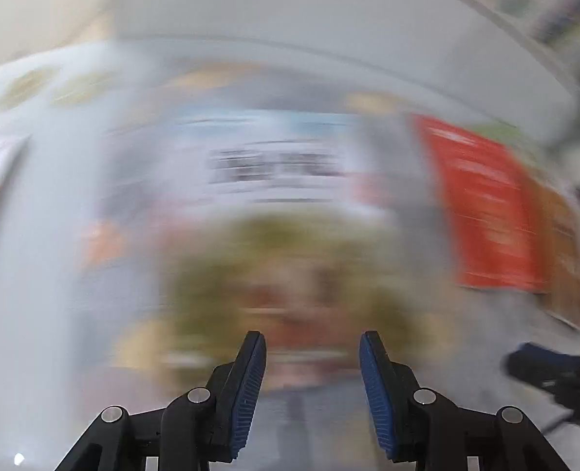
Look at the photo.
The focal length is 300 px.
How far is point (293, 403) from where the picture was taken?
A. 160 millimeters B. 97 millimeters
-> A. 160 millimeters
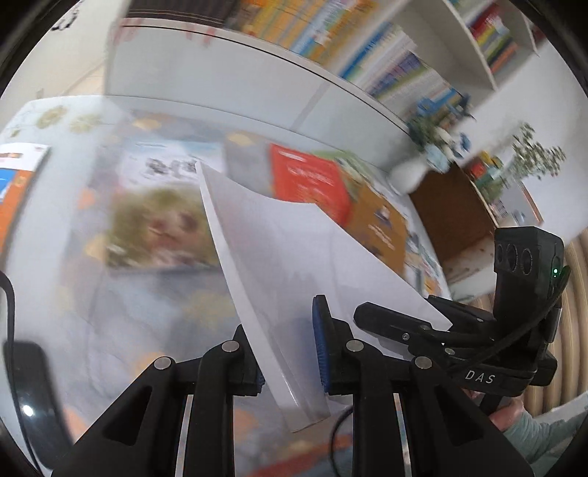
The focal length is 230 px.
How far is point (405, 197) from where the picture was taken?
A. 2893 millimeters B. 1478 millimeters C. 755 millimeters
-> C. 755 millimeters
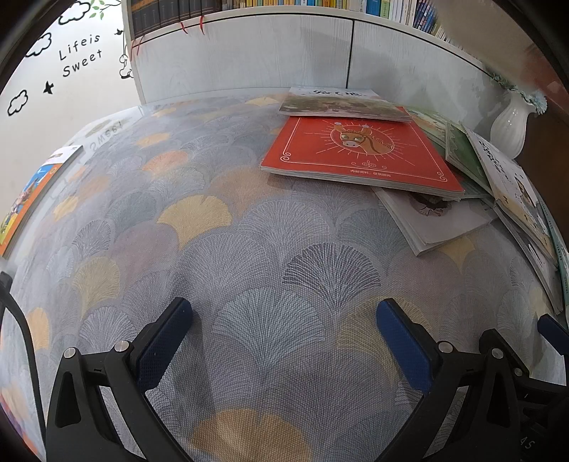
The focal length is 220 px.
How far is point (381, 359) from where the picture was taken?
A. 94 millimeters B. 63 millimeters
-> A. 94 millimeters
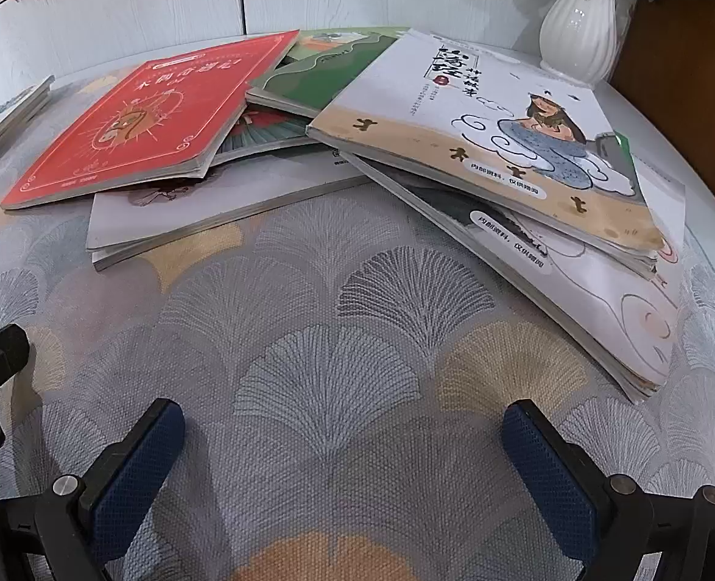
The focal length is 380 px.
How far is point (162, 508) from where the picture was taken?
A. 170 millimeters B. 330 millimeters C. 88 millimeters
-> C. 88 millimeters
